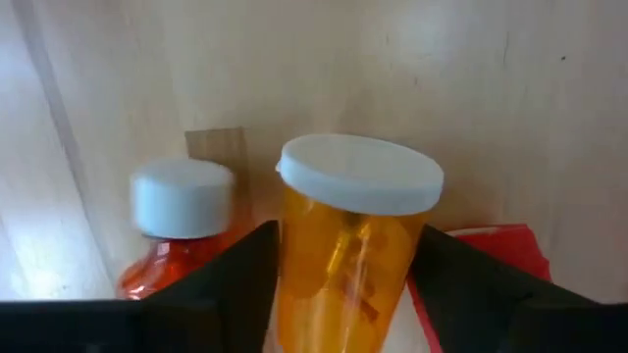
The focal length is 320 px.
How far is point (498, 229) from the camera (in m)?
0.104
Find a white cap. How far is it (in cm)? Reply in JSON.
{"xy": [363, 175], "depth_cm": 8.7}
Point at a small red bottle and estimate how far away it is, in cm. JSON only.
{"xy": [182, 186], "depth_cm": 9.6}
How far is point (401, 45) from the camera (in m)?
0.098
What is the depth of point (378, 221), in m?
0.084
